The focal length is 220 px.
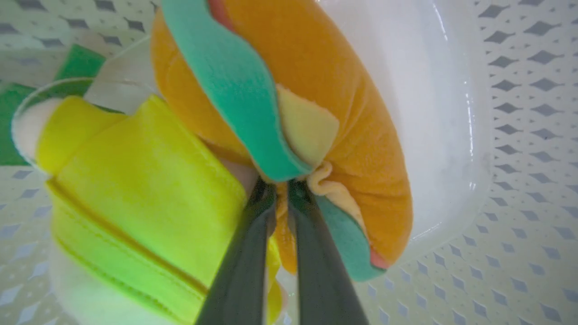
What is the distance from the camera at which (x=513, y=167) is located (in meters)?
0.109

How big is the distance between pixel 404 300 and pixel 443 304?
0.021m

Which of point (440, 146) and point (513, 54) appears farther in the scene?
point (440, 146)

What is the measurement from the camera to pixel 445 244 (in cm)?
14.3

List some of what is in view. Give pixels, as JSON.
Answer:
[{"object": "plush laundry", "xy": [343, 112]}, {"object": "yellow plush", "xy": [136, 180]}]

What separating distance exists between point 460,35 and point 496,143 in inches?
2.38

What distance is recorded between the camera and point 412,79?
12.9 centimetres

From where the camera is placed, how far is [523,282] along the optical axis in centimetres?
10.4

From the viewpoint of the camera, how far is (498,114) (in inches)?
4.25

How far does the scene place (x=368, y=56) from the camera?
0.126 meters

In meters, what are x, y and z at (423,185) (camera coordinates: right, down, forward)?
(0.094, 0.019, 0.148)

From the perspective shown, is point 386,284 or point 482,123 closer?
point 482,123

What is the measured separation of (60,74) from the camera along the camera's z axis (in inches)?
4.18

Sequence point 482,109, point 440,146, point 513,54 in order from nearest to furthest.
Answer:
point 513,54, point 482,109, point 440,146

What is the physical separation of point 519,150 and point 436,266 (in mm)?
85

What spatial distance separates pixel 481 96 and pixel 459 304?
11.6 cm

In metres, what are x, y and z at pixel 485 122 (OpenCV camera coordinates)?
(0.109, -0.019, 0.115)

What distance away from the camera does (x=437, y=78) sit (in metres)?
0.125
